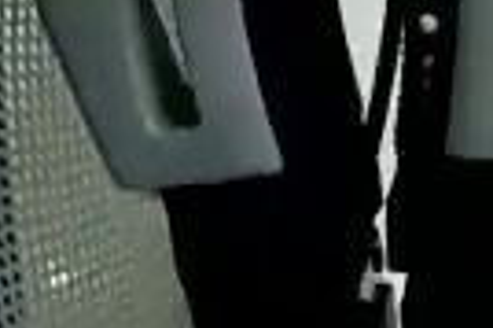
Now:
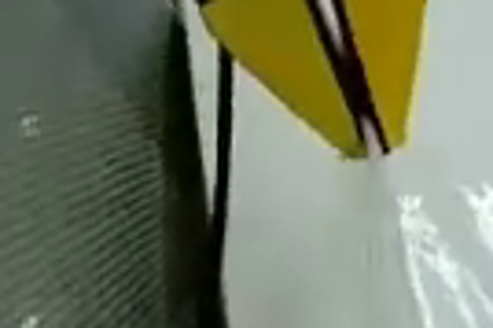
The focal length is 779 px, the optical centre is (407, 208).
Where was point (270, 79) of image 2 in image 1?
moved
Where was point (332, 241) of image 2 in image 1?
out of view
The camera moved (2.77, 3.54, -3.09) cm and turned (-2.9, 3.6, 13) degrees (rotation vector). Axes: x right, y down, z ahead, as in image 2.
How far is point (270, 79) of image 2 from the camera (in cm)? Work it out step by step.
Match in image 1: it moved, so can't triangulate
Estimated depth ≈ 16.0 cm
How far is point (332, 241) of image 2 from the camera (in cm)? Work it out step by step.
Match in image 1: out of view, so can't triangulate
Estimated depth ≈ 25.8 cm
